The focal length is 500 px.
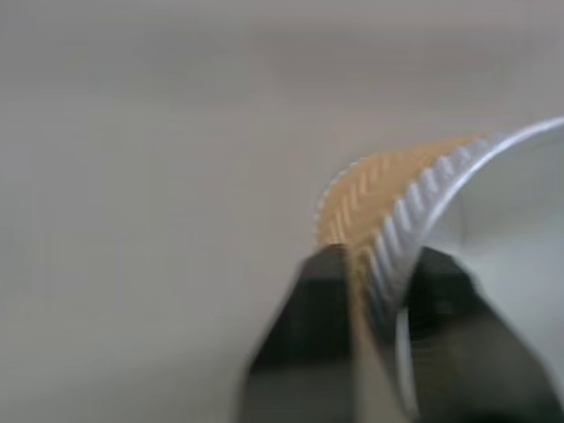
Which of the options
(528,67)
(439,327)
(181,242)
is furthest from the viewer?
(528,67)

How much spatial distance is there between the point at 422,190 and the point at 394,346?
25 millimetres

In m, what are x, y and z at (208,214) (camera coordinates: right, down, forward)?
(-0.023, 0.001, 0.159)

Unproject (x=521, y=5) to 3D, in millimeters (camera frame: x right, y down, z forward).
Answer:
(99, -85, 196)

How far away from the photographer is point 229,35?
0.156m

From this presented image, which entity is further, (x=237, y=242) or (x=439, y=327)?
(x=237, y=242)

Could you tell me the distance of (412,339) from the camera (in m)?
0.073

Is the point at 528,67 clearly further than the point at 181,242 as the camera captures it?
Yes

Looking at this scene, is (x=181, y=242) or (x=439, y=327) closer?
(x=439, y=327)

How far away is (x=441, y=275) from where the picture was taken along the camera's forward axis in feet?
0.237

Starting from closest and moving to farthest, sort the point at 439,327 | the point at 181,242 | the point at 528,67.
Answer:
the point at 439,327 < the point at 181,242 < the point at 528,67

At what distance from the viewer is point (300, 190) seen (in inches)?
6.64

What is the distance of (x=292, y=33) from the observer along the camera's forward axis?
16.4 cm

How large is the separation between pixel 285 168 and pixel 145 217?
1.85 inches

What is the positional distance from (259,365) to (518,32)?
18.9 cm

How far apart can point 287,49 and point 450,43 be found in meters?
0.066

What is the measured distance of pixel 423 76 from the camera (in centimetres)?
18.1

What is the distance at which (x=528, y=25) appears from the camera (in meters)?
0.199

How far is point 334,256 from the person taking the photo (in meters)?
0.079

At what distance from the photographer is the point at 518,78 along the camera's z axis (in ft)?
0.651

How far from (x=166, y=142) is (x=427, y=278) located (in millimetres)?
104

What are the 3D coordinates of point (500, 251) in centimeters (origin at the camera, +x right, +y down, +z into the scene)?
(6.4, 1.2, 14.0)

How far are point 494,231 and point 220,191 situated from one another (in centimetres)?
8.4
